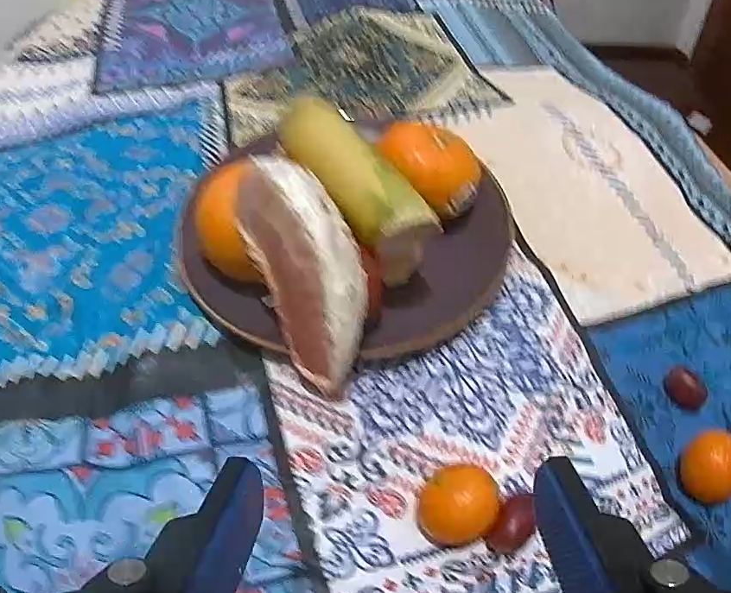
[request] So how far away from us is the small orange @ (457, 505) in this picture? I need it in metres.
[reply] It's about 0.188 metres away.
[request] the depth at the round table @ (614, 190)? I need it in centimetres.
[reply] Close to 35.2 centimetres.
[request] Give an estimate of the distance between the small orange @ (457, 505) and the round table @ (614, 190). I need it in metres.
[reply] Best guess: 0.271 metres.
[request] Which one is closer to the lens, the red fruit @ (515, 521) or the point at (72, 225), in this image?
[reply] Looks like the red fruit @ (515, 521).
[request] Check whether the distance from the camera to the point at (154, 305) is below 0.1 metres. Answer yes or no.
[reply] No
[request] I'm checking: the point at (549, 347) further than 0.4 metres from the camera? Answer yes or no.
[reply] No
